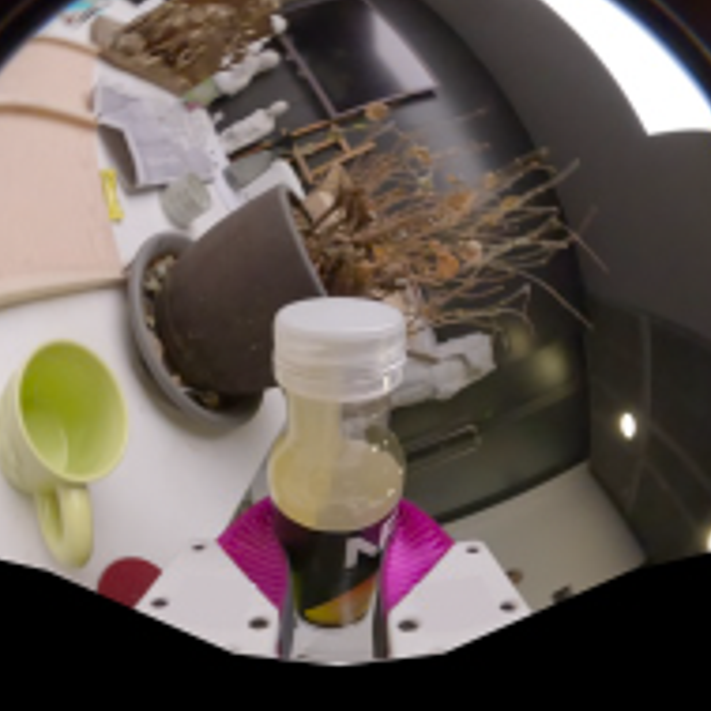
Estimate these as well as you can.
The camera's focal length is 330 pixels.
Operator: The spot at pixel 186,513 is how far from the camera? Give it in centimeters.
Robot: It's 26.7 cm away.
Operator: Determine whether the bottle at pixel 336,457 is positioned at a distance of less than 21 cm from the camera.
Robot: Yes
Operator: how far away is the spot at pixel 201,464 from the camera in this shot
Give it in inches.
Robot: Maybe 12.8 in.
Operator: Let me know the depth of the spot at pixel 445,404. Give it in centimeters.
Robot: 286.9 cm.
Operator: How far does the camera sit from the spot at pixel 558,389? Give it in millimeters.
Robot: About 2800 mm.
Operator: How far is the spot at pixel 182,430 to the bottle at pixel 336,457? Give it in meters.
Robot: Estimated: 0.299 m.
